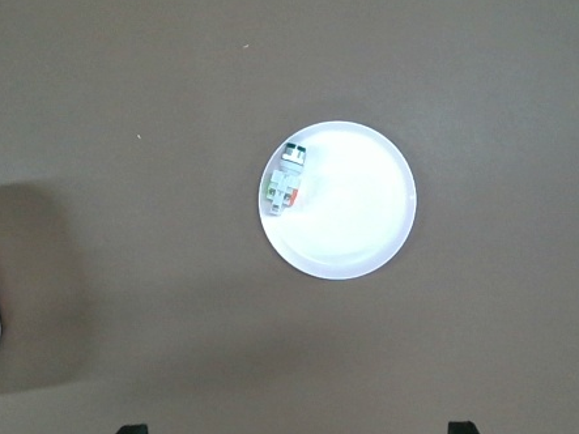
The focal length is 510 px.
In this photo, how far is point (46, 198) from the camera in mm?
644

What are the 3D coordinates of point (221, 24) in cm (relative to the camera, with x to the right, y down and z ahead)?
(-7.8, -22.5, 61.5)

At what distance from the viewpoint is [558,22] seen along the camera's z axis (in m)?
0.574

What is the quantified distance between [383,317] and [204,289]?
8.74 inches

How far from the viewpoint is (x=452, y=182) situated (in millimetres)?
593

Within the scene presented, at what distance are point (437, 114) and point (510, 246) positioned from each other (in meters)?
0.181

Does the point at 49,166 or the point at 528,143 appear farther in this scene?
the point at 49,166

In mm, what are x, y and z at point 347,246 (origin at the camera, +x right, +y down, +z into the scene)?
(70, 36, 608)

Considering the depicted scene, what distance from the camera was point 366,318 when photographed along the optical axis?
23.95 inches

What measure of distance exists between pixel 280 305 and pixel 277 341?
0.046 meters

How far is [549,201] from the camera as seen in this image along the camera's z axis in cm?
58.1

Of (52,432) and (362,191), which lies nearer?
(362,191)

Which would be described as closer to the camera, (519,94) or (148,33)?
(519,94)

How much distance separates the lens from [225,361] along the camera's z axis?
2.060 feet

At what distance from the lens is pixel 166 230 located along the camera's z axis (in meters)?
0.630

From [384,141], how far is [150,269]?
32.3 centimetres

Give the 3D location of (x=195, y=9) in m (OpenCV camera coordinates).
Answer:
(-0.109, -0.242, 0.618)

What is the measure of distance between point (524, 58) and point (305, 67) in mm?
257

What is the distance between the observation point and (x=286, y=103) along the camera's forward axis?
0.611 metres

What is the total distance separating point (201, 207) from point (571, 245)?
44.9 centimetres

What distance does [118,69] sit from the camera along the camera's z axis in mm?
630
